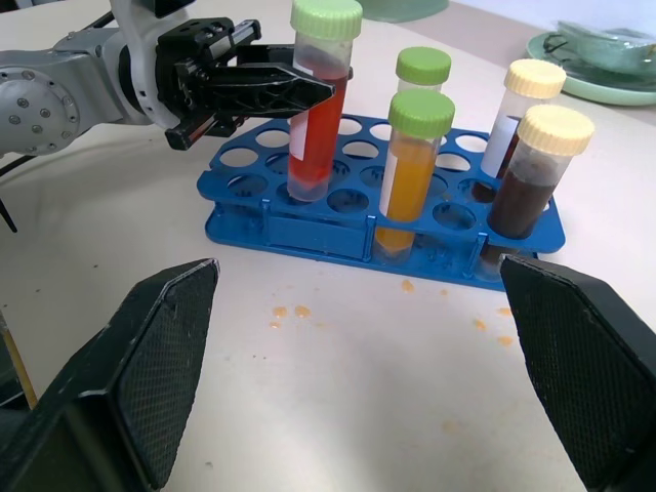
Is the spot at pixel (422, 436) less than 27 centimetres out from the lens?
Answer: Yes.
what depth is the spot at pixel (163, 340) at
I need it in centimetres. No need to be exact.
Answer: 7 centimetres.
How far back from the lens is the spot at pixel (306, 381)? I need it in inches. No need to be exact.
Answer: 9 inches.
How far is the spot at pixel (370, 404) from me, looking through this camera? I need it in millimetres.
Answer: 221 millimetres.
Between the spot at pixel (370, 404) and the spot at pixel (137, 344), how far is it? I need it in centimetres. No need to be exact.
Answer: 18 centimetres.
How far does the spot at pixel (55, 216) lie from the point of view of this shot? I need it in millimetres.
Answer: 316 millimetres.
